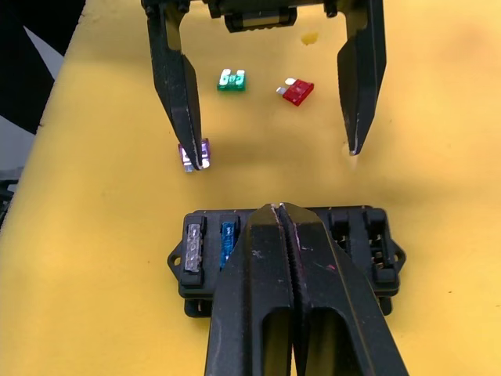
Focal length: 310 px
**open gripper how much for the green fuse seen at (232, 79)?**
The green fuse seen at (232, 79): about 18 millimeters.

**Determine the distance from the red fuse seen at (297, 92) to the green fuse seen at (232, 79).**
Roughly 44 millimeters in a straight line.

**What's the camera's distance to the green fuse seen at (232, 79)?**
That's 203 millimeters.

